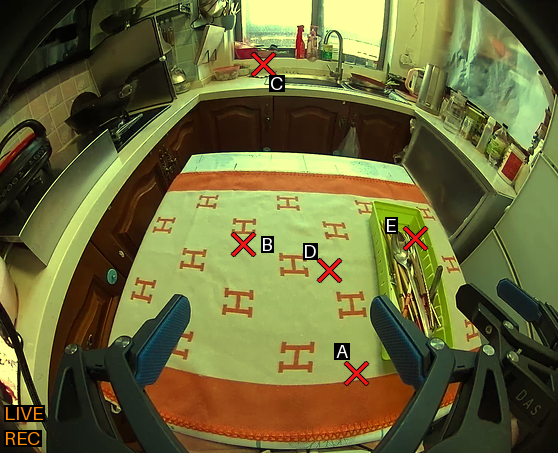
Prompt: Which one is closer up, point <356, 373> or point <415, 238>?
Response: point <356, 373>

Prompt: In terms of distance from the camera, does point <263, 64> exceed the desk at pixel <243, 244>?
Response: yep

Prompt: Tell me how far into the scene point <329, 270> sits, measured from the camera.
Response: 35.0 cm

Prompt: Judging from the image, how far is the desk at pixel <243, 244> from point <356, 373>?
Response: 28.4 cm

